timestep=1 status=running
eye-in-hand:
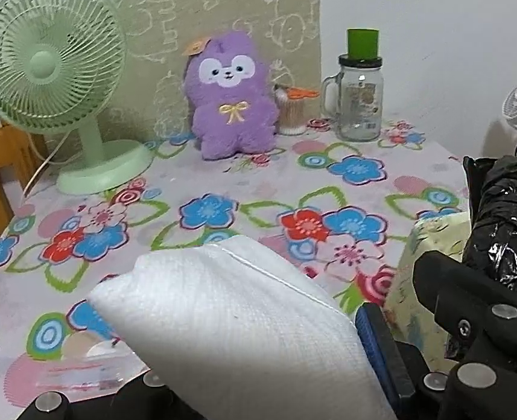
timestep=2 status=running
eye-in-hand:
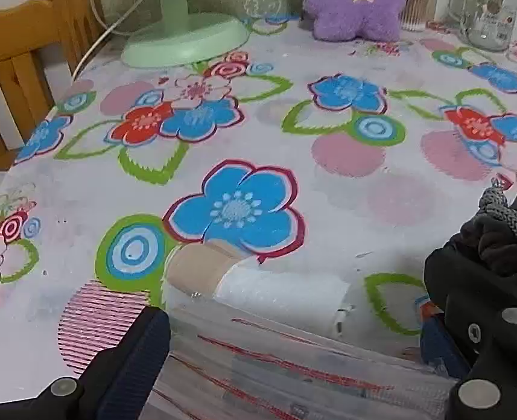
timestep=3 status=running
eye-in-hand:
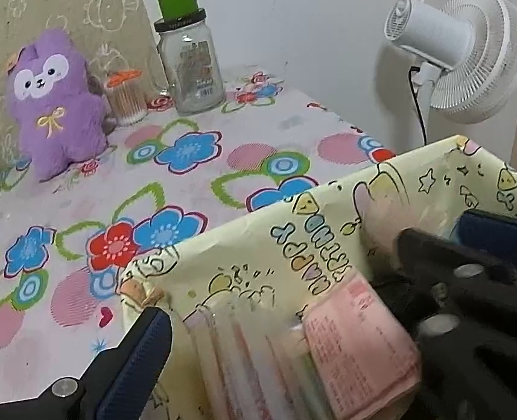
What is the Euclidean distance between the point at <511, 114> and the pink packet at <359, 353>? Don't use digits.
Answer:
One hundred twenty-three centimetres
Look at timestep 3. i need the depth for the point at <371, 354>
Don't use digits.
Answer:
Thirteen centimetres
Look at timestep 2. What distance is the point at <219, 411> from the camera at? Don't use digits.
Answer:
Ten centimetres
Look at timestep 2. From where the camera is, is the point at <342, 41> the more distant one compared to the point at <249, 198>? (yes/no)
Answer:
Yes
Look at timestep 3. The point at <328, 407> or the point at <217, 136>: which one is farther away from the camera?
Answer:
The point at <217, 136>
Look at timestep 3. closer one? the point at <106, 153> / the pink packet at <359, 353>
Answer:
The pink packet at <359, 353>
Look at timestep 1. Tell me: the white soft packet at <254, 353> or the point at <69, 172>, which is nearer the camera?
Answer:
The white soft packet at <254, 353>
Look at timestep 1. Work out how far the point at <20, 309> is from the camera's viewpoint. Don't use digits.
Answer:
Thirty-three centimetres
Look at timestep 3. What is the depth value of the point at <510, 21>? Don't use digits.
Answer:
Forty-seven centimetres
